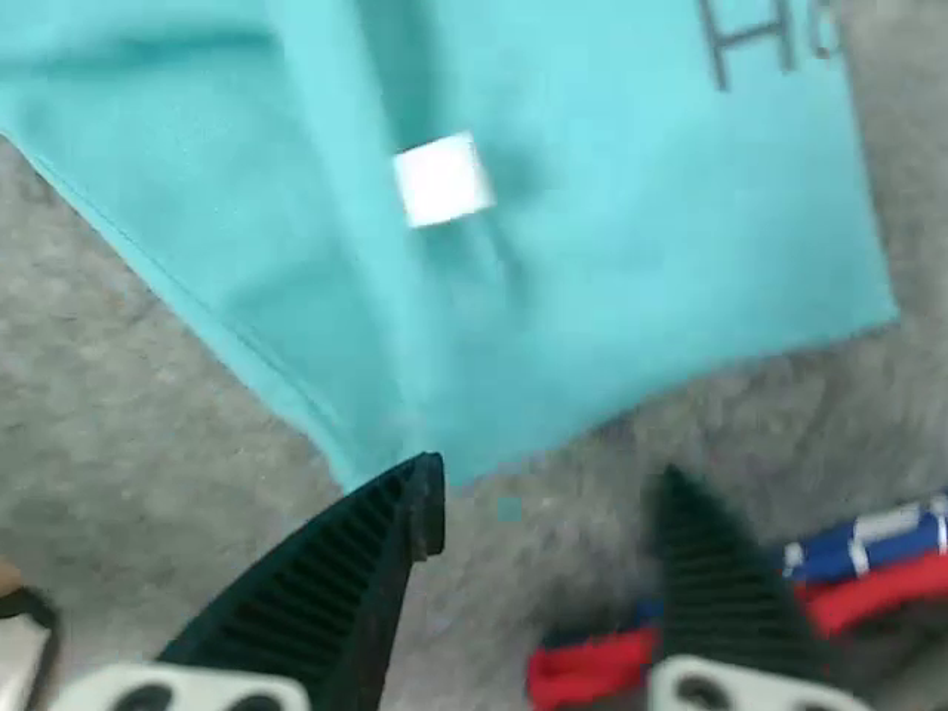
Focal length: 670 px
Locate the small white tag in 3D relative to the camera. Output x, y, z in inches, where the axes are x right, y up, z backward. (-0.2, 1.6, -6.6)
